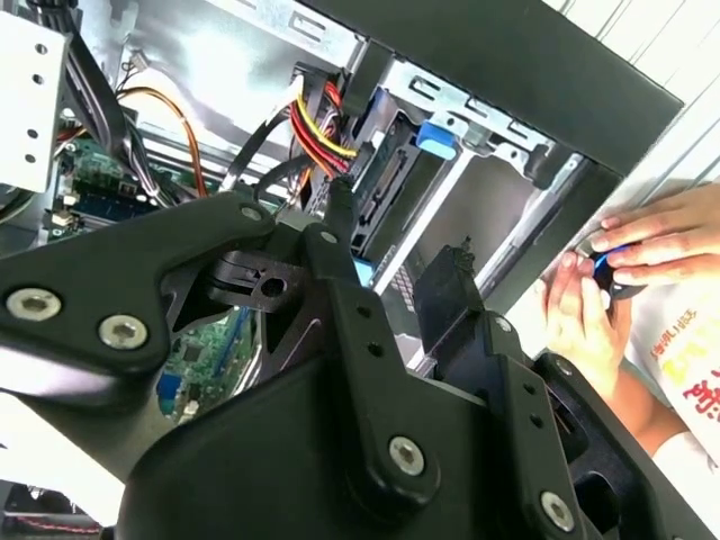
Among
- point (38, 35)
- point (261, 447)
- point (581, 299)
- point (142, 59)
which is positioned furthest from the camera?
point (581, 299)

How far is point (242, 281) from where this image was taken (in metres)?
0.10

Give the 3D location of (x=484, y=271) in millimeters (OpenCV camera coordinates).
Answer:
(64, 2, 225)

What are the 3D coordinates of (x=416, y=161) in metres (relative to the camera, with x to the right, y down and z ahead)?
(0.026, -0.047, 0.197)

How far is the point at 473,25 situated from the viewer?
0.489 feet

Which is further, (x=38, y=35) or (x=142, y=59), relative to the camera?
(x=142, y=59)

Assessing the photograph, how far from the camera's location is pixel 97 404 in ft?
0.20

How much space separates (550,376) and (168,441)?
9.1 centimetres

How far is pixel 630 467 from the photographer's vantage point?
8.9 centimetres

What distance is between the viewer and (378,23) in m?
0.14

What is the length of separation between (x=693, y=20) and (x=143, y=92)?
1.304ft

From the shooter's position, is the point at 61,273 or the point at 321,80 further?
the point at 321,80

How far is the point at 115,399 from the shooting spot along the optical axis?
2.45 inches

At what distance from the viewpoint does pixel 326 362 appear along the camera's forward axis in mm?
81

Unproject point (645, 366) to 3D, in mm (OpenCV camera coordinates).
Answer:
(441, 151, 678)

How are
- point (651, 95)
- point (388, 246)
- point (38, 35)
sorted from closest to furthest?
point (38, 35) → point (651, 95) → point (388, 246)

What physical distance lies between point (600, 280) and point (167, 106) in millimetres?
413

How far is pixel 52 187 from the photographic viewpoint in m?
0.32

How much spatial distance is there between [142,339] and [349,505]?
37 millimetres

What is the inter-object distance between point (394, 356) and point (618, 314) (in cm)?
47.8

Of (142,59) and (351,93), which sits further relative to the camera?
(142,59)

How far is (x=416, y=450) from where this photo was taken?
6.5 cm

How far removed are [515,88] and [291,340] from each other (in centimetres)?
12.7
